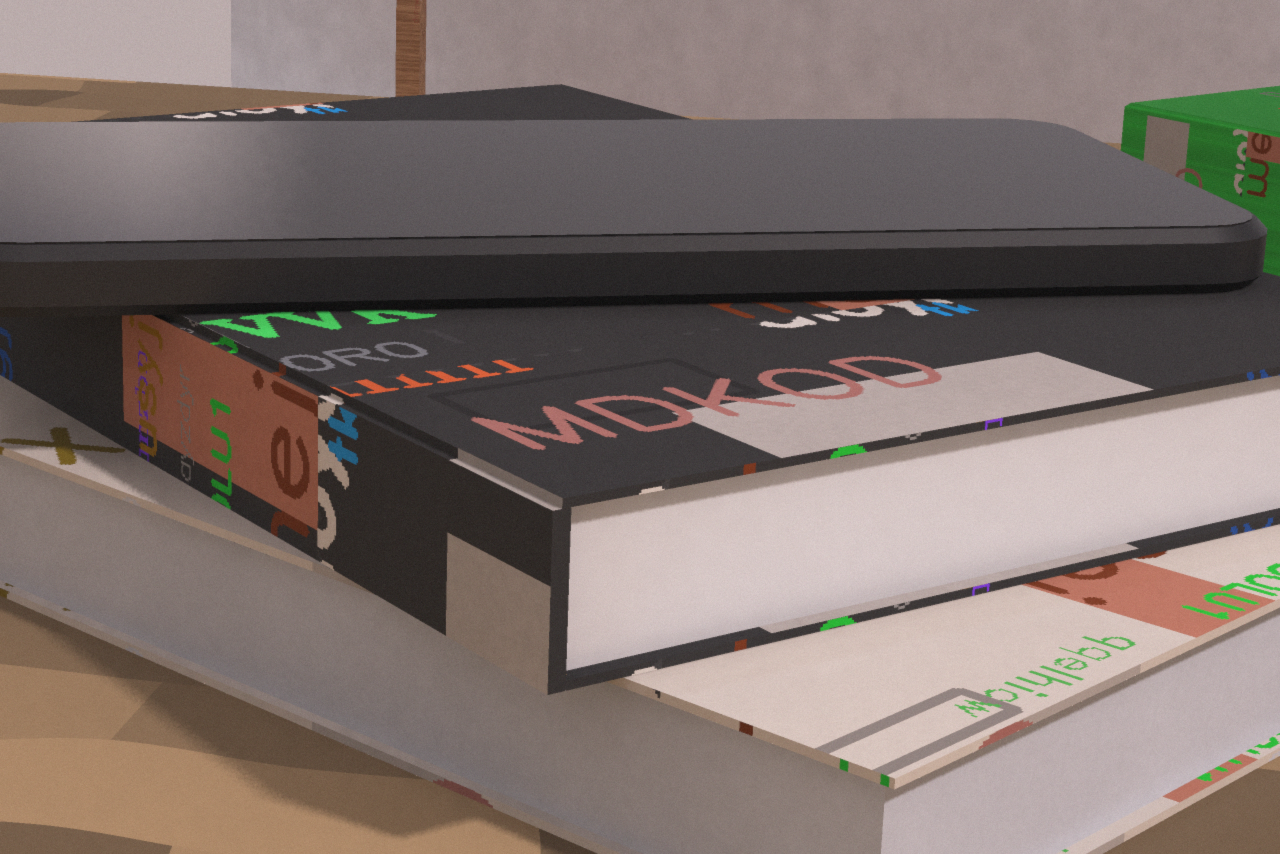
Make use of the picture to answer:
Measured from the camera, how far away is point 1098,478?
28.0cm

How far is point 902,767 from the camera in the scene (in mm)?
228

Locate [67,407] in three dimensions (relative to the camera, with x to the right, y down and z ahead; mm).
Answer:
(-68, -2, 320)

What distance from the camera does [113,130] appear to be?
0.353 m

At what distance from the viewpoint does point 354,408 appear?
0.867 ft

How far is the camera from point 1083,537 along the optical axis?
28.1cm

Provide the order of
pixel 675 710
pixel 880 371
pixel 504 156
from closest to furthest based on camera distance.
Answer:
pixel 675 710 < pixel 880 371 < pixel 504 156

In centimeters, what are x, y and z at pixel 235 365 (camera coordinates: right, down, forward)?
(-4.3, -0.6, 28.2)

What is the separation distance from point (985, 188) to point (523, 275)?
0.226 ft

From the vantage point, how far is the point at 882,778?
0.227 meters

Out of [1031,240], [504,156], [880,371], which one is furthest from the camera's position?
[504,156]

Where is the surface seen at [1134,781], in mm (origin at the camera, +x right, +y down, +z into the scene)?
(48, 35, 262)

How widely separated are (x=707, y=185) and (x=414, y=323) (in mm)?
54

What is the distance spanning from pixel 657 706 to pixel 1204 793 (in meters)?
0.061

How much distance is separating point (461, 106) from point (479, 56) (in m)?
4.720

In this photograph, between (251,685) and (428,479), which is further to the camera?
(251,685)

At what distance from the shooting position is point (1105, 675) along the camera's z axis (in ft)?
0.822

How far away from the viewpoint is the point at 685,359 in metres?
0.283

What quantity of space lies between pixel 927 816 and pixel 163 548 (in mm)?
98

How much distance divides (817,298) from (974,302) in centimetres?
1.9

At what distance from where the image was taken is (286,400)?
274mm

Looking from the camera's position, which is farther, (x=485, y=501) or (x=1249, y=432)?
(x=1249, y=432)

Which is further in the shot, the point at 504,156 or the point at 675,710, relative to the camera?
the point at 504,156
